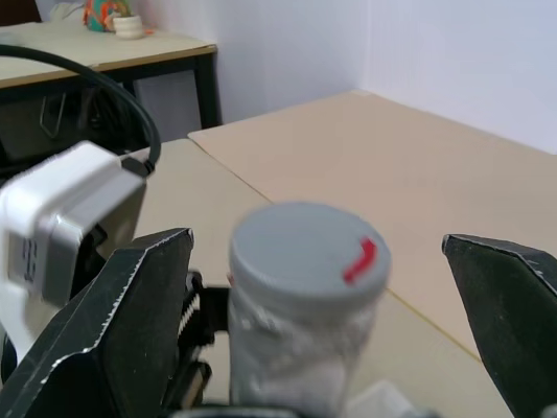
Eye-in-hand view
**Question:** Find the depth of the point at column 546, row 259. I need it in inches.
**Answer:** 2.9 inches.

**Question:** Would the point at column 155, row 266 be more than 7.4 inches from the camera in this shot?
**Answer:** No.

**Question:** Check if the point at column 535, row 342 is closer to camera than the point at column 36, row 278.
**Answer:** Yes.

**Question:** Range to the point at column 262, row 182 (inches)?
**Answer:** 21.5 inches.

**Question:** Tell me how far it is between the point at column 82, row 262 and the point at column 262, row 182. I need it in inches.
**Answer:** 16.6 inches.

